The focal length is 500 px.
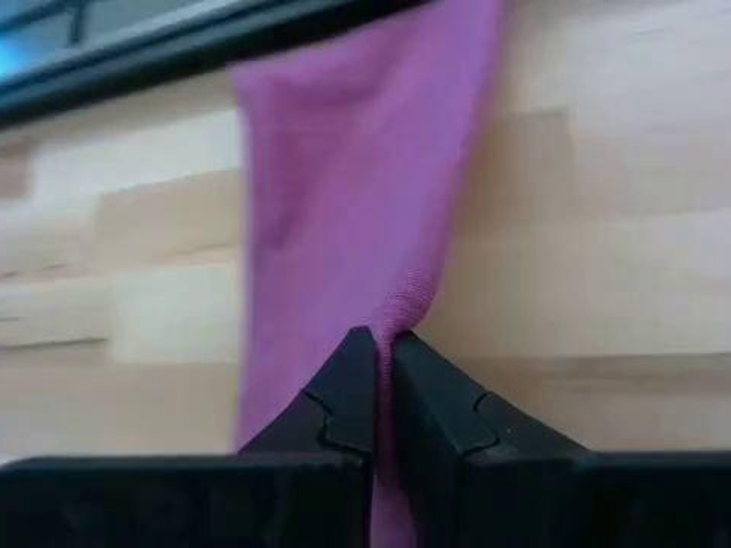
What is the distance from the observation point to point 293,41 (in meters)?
0.222

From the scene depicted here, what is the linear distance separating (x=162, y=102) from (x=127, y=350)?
0.413 ft

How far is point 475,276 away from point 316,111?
3.75 inches

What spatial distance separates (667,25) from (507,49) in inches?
2.07

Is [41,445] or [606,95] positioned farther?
[41,445]

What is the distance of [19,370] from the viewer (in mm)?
246

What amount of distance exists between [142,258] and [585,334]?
193 millimetres

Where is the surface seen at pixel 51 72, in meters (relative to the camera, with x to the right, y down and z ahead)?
(-0.173, -0.111, 0.262)

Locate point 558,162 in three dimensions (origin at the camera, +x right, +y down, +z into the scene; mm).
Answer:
(67, -39, 176)

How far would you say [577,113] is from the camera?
0.177m

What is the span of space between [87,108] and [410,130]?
0.625 feet

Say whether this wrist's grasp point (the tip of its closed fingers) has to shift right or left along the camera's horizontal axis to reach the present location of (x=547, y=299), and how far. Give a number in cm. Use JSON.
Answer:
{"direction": "right", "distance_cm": 5.5}

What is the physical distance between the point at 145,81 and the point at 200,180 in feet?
0.223

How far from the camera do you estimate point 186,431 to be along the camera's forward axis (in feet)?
0.672

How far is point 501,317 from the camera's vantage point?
0.172m

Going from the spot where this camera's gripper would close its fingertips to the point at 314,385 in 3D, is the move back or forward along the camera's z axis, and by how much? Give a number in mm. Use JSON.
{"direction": "back", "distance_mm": 33}

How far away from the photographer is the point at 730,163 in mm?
158

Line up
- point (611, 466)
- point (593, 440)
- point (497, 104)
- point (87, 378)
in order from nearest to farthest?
point (611, 466) → point (593, 440) → point (497, 104) → point (87, 378)

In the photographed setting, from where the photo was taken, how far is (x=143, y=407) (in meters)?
0.215

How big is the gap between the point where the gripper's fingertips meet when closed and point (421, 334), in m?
0.072

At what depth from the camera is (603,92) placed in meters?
0.176

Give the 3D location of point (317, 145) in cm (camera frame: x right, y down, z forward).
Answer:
(-2.0, -5.3, 20.4)

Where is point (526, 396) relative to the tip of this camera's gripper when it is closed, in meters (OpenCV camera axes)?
(0.047, 0.022, 0.055)

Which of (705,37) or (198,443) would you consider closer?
(705,37)

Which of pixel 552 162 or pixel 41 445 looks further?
pixel 41 445

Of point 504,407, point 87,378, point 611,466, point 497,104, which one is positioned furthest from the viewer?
point 87,378

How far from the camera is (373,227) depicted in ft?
0.612
